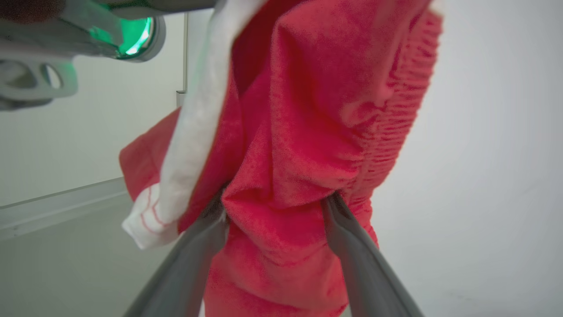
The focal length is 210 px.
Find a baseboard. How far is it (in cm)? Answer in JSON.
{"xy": [71, 203], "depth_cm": 64.6}
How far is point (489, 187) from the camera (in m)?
0.377
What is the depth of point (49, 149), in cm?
55.7
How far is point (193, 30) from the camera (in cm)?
64.6
